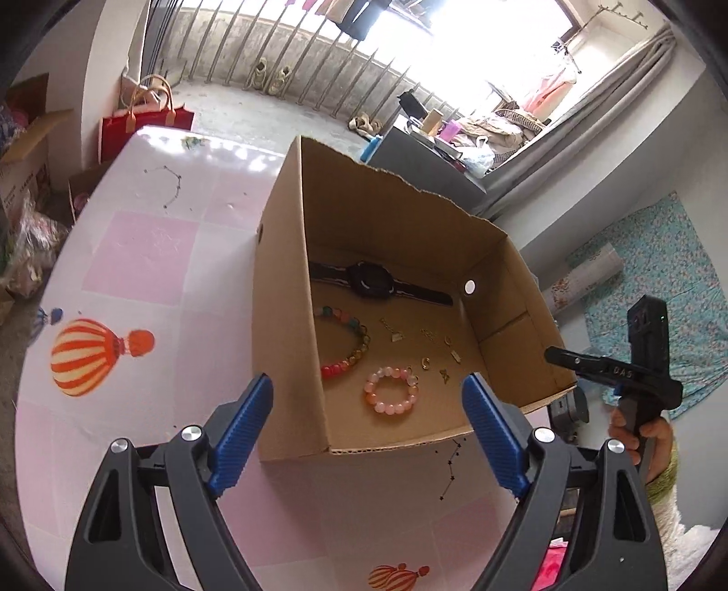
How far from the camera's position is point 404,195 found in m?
0.257

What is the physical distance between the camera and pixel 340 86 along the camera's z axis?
1.586m

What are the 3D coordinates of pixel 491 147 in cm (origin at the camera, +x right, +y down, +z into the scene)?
(77.0, -96.8, 137.4)

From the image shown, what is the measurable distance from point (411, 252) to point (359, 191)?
0.387ft

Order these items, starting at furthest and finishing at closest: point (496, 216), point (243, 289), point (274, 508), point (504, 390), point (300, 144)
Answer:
1. point (496, 216)
2. point (504, 390)
3. point (243, 289)
4. point (300, 144)
5. point (274, 508)

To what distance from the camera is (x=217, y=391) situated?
0.555ft

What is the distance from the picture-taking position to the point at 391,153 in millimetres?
1119

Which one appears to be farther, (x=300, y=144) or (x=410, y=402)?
(x=410, y=402)

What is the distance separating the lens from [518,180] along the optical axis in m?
1.318

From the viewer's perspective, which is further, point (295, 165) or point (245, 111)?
point (245, 111)

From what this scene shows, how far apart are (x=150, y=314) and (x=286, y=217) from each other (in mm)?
127

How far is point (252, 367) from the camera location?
0.193m

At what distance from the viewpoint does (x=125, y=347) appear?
0.143m

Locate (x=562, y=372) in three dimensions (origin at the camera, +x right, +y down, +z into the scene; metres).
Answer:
(0.222, 0.073, 0.250)

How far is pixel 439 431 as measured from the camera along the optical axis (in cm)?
25.0

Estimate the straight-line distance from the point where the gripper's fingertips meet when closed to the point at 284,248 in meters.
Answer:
0.086

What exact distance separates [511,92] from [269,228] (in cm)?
251.9

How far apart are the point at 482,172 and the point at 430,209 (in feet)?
4.232

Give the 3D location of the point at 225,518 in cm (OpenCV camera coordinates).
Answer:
(-8.8, 13.5, 12.4)

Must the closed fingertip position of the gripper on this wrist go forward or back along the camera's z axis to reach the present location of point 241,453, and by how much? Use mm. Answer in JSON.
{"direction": "back", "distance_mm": 54}

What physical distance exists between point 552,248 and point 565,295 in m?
0.307

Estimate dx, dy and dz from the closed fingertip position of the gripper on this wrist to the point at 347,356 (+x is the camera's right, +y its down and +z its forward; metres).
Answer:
(-0.014, 0.008, 0.110)

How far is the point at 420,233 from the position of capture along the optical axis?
1.014 feet

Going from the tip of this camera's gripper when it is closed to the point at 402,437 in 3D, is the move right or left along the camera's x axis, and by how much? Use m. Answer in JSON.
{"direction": "right", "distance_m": 0.034}

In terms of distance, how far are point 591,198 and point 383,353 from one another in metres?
1.604

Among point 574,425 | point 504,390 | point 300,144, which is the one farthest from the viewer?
point 574,425

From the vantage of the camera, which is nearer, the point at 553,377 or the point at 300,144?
the point at 300,144
